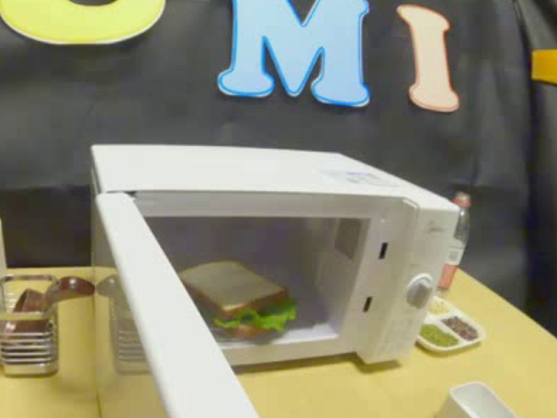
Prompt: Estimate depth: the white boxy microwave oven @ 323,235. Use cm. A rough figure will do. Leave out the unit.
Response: 67

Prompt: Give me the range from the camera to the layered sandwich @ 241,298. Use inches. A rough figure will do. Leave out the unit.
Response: 24

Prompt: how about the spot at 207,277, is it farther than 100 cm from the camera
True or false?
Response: False.

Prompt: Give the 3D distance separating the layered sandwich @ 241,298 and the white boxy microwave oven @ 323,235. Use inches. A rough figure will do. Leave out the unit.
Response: 6

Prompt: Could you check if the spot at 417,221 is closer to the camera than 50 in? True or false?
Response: True.

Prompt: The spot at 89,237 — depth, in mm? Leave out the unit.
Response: 767

